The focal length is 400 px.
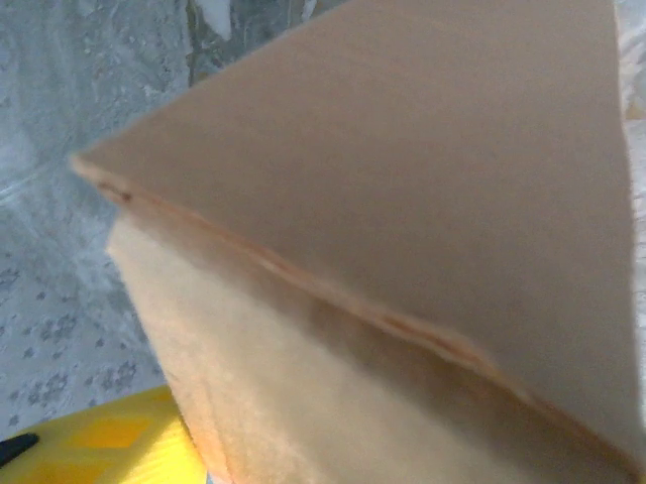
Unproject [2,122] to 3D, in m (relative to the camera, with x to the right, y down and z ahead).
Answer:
(-0.233, -0.087, 0.283)

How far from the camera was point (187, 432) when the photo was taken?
7.2 cm

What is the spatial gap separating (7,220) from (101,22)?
1.290ft

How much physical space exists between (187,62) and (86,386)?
1.811ft

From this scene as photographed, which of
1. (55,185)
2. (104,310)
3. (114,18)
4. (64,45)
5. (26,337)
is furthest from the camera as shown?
(26,337)

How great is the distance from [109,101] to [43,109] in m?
0.074

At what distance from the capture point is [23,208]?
38.7cm

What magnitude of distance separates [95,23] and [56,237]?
0.297 meters

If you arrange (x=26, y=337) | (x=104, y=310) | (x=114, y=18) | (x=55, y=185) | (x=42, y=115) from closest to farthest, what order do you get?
(x=114, y=18) < (x=42, y=115) < (x=55, y=185) < (x=104, y=310) < (x=26, y=337)

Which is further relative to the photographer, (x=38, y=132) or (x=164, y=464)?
(x=38, y=132)

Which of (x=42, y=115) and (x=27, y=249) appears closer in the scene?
(x=42, y=115)

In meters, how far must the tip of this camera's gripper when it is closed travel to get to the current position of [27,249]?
0.545

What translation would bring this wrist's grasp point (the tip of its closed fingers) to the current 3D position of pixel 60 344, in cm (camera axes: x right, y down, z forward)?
(-38.2, 11.2, 46.9)

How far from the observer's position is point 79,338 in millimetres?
575

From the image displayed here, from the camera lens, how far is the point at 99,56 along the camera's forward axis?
18.2 centimetres

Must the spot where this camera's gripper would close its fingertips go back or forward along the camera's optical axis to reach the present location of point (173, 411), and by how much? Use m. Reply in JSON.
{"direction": "back", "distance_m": 0.022}

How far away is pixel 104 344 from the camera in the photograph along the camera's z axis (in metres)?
0.582

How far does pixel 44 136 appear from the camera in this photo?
0.863 ft

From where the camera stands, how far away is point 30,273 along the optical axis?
0.601m

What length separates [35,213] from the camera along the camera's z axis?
0.378 m

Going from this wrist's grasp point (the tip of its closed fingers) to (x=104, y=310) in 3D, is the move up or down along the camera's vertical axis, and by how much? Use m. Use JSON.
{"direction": "down", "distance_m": 0.048}

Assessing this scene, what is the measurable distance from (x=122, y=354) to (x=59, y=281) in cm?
14.3

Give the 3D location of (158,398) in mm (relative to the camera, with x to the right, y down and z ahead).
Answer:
(-33, 31, 77)

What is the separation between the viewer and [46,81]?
0.218m

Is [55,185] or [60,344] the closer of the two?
[55,185]

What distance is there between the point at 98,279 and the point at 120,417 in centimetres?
39.5

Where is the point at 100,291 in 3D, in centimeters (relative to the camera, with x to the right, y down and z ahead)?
(-25.0, 5.5, 43.6)
